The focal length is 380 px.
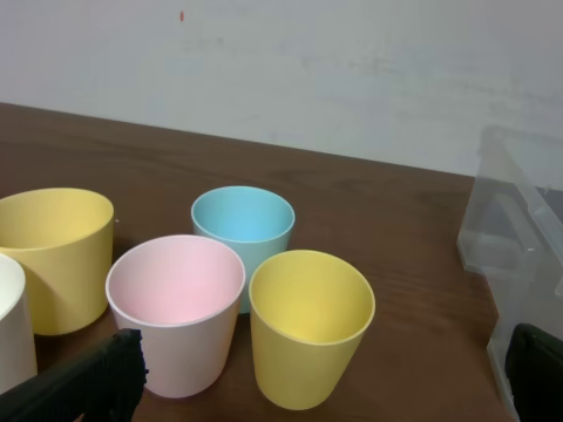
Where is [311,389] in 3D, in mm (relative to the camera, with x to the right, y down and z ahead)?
(19, 110, 232)

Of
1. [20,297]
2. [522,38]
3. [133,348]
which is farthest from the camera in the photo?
[522,38]

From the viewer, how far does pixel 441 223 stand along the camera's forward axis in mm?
466

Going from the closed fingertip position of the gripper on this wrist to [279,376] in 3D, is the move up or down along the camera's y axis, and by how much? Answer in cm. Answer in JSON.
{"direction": "down", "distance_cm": 6.4}

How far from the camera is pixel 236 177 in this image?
51.2 centimetres

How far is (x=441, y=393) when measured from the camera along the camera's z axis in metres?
0.270

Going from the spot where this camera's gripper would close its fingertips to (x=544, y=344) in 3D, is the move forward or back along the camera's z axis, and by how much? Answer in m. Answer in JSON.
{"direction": "back", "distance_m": 0.019}

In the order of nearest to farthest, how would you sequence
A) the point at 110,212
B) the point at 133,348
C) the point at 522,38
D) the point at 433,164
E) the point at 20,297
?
the point at 133,348, the point at 20,297, the point at 110,212, the point at 522,38, the point at 433,164

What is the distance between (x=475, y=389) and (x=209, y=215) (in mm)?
245

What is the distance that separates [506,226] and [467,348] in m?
0.110

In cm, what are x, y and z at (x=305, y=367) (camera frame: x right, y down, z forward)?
(1.4, 8.7, 21.0)

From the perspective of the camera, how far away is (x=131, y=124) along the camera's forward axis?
61.8cm

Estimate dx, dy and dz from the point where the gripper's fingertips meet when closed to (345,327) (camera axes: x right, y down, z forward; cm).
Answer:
(3.4, 4.3, 15.3)

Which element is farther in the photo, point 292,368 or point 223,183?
point 223,183

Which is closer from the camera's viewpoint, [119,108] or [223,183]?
[223,183]

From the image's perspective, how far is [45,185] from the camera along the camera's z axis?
1.487ft

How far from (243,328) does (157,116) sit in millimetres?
422

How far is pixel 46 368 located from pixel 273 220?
187mm

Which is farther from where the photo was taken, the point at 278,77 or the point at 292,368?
the point at 278,77

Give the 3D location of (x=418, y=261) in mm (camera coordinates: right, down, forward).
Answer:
(147, 55, 398)

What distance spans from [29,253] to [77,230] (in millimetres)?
70

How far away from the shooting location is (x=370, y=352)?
297 millimetres

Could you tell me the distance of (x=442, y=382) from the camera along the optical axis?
0.277 metres

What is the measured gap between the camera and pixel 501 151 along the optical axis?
1.051 ft

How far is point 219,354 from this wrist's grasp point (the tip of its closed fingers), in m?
0.162

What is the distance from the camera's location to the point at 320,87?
551mm

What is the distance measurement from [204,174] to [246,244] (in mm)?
268
